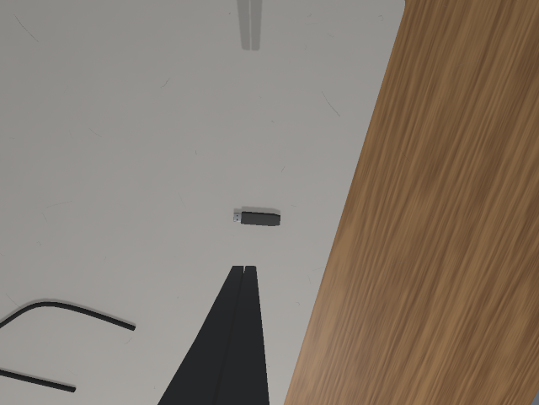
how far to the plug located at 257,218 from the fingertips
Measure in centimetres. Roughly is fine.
11 centimetres
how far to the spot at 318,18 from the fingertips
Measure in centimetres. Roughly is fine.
20 centimetres
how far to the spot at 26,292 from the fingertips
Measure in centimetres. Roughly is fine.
27 centimetres
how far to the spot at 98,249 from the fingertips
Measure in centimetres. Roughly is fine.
19 centimetres
